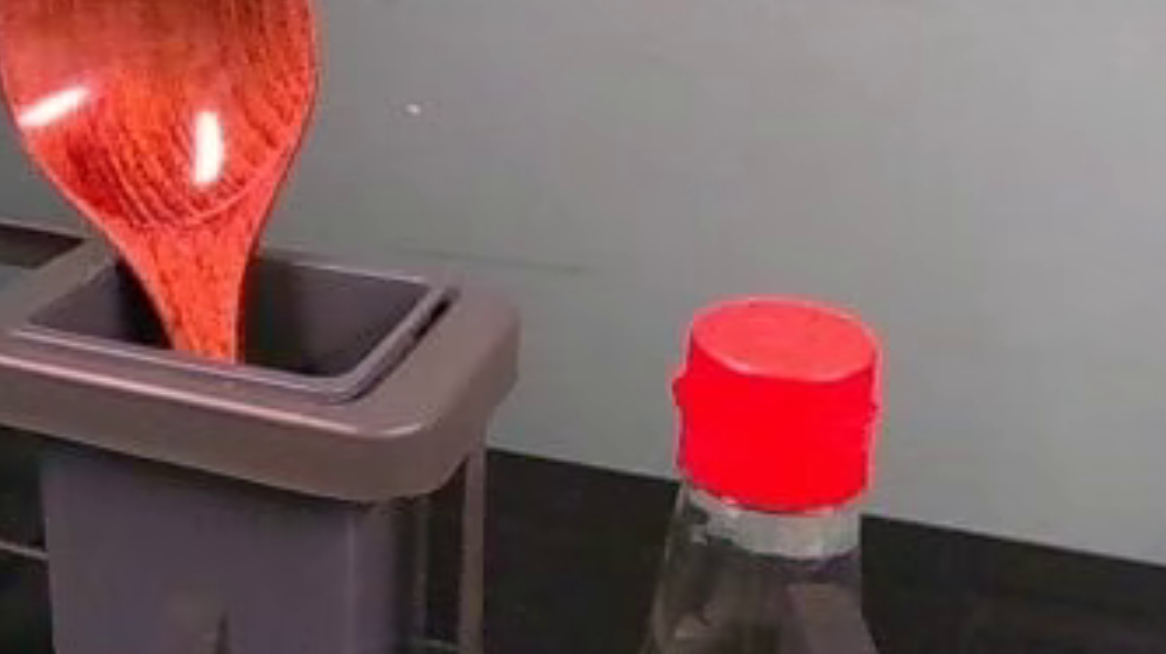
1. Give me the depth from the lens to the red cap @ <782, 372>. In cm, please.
about 19.9cm
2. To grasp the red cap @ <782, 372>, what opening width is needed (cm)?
about 2.9cm
